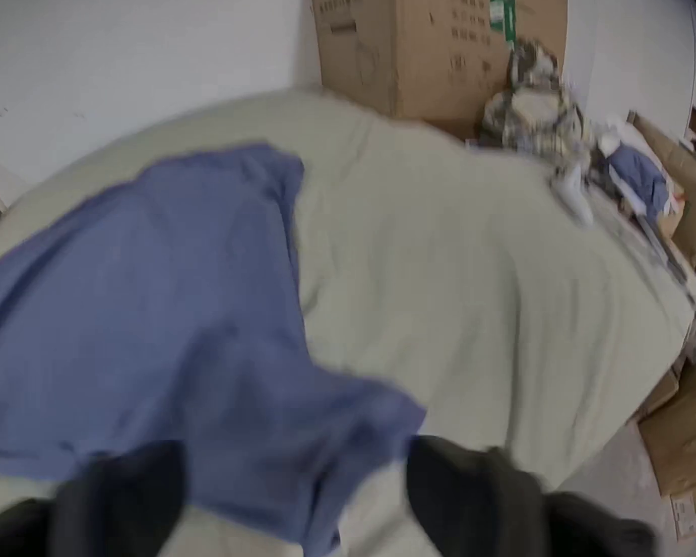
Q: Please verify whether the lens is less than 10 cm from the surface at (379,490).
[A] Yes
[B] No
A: B
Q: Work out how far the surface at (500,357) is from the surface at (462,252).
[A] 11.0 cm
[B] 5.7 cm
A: A
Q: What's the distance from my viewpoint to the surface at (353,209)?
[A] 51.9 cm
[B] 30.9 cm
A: B
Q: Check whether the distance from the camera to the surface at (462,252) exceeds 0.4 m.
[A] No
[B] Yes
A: A
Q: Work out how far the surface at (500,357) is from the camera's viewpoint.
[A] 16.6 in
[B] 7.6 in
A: B
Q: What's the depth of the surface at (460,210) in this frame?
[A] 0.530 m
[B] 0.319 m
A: B
